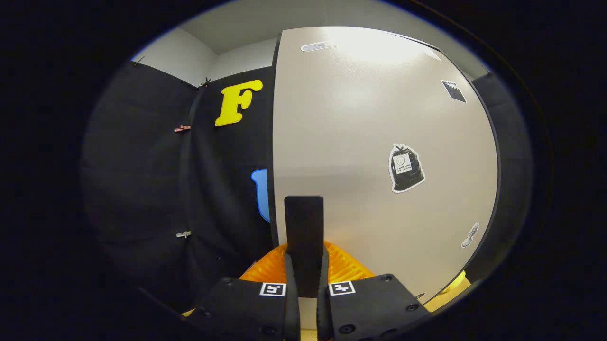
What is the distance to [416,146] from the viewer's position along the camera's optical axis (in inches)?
4.67

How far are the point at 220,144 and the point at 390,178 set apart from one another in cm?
71.3

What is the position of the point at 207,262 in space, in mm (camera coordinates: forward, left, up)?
(623, 585, -611)

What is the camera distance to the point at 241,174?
2.101 feet

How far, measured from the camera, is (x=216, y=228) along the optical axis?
632 mm

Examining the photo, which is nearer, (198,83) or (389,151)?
(389,151)

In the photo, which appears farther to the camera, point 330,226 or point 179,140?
point 179,140

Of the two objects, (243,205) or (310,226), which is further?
(243,205)

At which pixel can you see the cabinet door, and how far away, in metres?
(379, 142), 0.130 metres

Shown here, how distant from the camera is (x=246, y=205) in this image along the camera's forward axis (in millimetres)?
645

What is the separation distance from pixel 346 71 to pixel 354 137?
9.8 centimetres

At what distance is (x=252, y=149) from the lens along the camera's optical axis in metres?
0.643

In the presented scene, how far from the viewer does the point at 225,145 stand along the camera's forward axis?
630 mm

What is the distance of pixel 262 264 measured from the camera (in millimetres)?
94

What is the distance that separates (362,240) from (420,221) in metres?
0.069

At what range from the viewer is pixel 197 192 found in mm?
623

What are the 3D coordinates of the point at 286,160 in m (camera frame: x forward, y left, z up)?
(0.153, 0.018, 0.016)

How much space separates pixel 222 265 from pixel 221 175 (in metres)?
0.609
